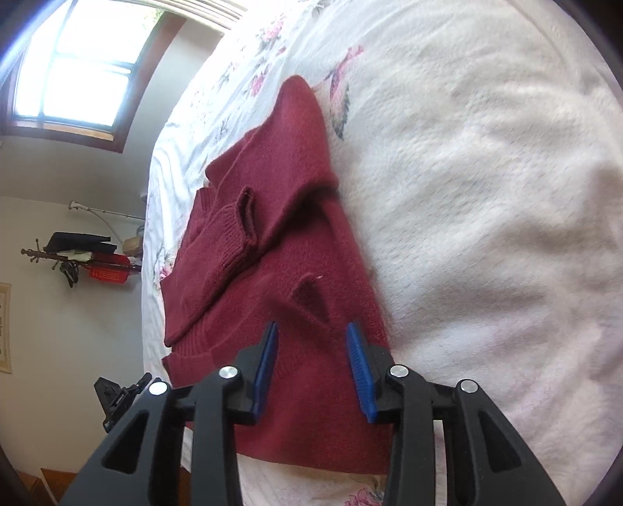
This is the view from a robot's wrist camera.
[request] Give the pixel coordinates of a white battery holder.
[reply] I can't spot any white battery holder.
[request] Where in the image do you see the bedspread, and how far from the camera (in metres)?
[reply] (486, 194), 0.09 m
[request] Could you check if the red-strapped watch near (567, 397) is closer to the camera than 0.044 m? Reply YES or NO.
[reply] I'd need a view that shows the red-strapped watch, and this one doesn't.
